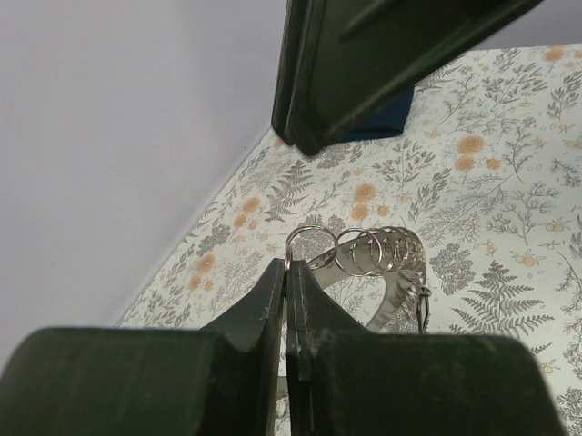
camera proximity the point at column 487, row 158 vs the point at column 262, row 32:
point at column 487, row 158
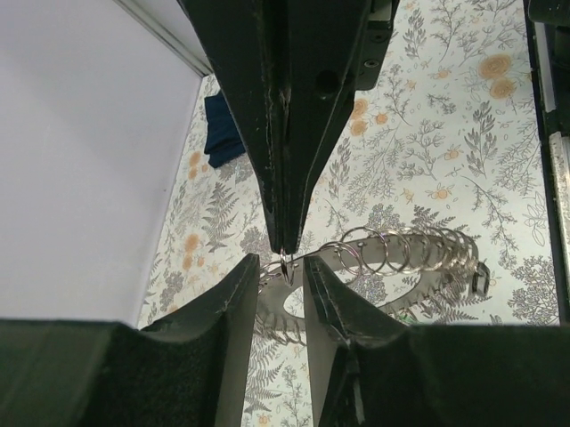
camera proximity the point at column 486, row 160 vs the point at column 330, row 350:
point at column 330, row 350
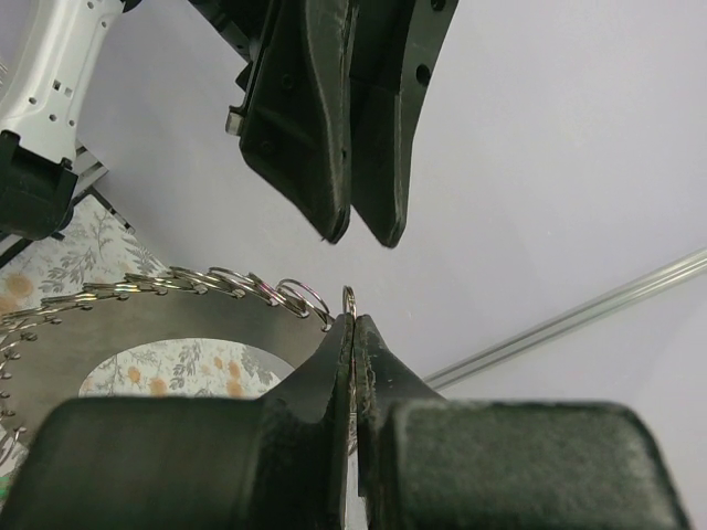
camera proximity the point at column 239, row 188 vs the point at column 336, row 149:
point at column 336, row 149
